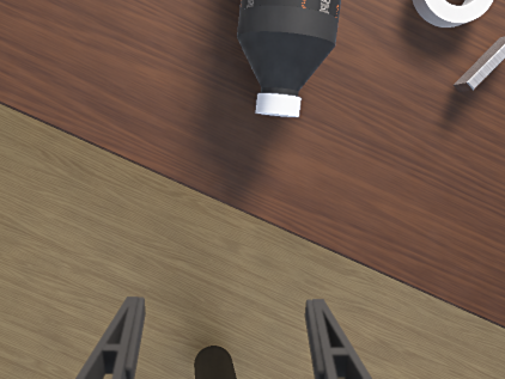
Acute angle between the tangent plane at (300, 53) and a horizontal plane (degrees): 35°
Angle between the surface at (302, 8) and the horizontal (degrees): 4°
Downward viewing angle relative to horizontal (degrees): 81°
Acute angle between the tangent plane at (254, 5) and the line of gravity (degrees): 37°
